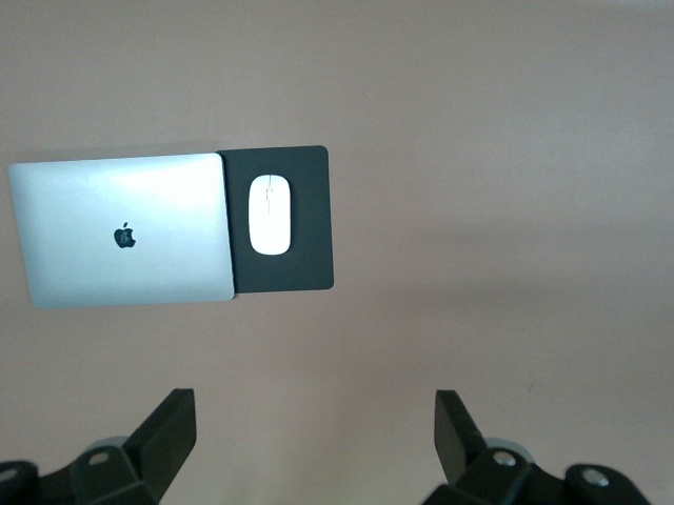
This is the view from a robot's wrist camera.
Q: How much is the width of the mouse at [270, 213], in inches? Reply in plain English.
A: The width across the mouse at [270, 213] works out to 2.3 inches.
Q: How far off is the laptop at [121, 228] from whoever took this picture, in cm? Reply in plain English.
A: Seen from the camera, the laptop at [121, 228] lies at a depth of 58.1 centimetres.
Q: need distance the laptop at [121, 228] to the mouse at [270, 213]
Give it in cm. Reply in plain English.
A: Straight-line distance, the laptop at [121, 228] to the mouse at [270, 213]: 21.5 centimetres.
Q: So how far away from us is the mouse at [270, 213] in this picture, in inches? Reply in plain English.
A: Measured from the camera, the mouse at [270, 213] is 22.7 inches away.
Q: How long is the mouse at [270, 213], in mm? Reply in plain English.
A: The real-world length of the mouse at [270, 213] comes to approximately 113 millimetres.
